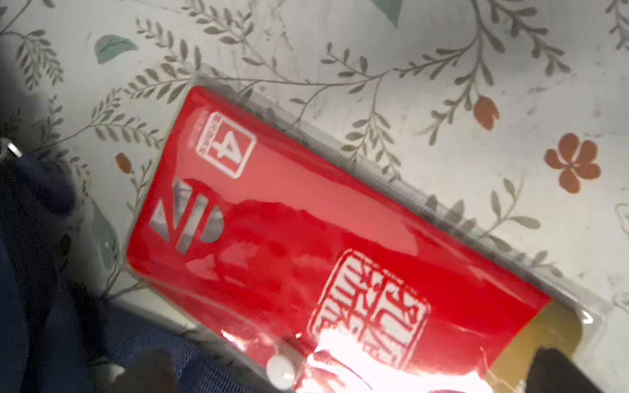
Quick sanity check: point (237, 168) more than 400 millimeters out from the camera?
no
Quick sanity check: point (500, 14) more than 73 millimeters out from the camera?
yes
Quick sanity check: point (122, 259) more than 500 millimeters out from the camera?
no
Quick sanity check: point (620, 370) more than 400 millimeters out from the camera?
no
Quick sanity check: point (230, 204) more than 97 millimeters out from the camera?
yes
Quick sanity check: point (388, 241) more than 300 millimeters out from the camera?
no
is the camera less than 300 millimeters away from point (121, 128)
yes
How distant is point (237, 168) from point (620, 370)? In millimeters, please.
approximately 147 millimeters
